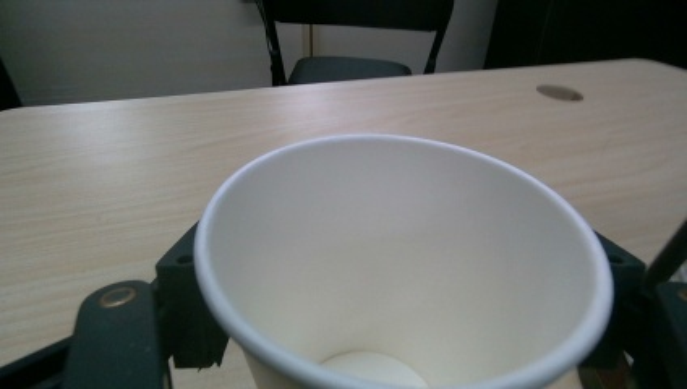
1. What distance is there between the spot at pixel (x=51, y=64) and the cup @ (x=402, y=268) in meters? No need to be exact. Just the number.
1.5
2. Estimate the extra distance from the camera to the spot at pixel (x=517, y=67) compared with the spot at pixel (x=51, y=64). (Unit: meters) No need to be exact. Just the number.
0.2
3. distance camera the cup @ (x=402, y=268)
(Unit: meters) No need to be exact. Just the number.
0.1
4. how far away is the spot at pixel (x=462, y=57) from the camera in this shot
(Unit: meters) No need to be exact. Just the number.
1.7
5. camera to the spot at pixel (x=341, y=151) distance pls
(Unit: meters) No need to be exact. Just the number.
0.1
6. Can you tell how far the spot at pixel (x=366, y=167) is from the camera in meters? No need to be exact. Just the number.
0.1
